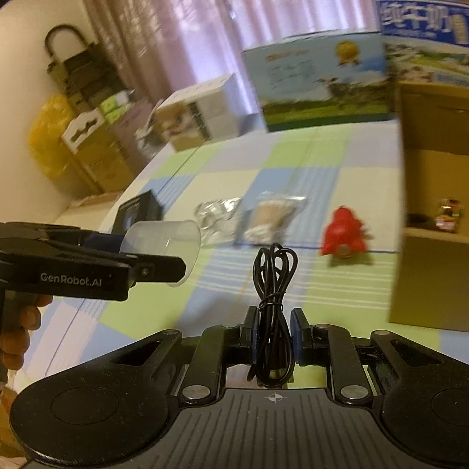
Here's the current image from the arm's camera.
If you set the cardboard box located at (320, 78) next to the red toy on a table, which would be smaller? the red toy
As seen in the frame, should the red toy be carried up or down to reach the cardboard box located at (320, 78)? up
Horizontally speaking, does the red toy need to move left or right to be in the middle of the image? left
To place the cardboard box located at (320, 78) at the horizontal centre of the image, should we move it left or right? left
